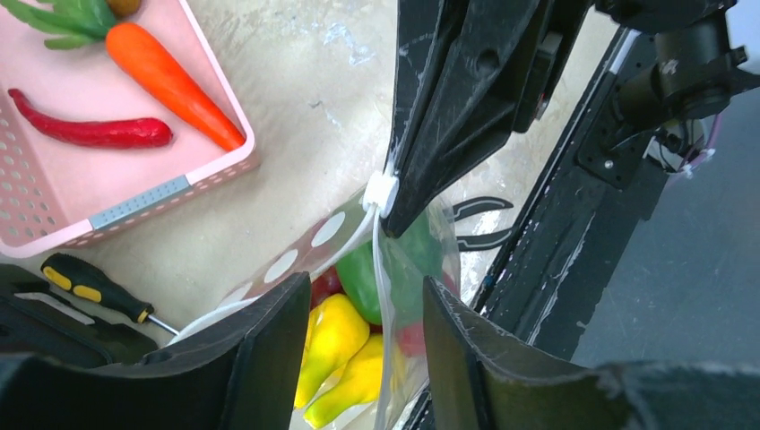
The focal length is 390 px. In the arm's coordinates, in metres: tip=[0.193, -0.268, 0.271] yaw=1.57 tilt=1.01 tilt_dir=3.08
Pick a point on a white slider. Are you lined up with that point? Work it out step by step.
White slider: at (380, 192)
Going straight down, the gripper lands at: (358, 280)
Offset right in the image ≈ 0.006 m
Offset up in the image ≈ 0.036 m
Image right, in the arm's axes = (cos(yaw), sin(yaw)) = (cos(1.57), sin(1.57)) = (0.001, 1.000)
Image up, in the arm's axes = (-sin(yaw), cos(yaw)) = (-1.000, 0.001)
Move = offset right * image right + offset up * image up = 0.006 * (0.001, 1.000) + 0.036 * (-1.000, 0.001) = (-0.036, 0.006) m
Target = tip + move = (0.193, -0.268) + (-0.036, 0.006) = (0.157, -0.262) m
Distance to move = sqrt((-0.036)^2 + 0.006^2) = 0.036 m
Lined up (within 0.02 m)? 0.036 >= 0.02, so no
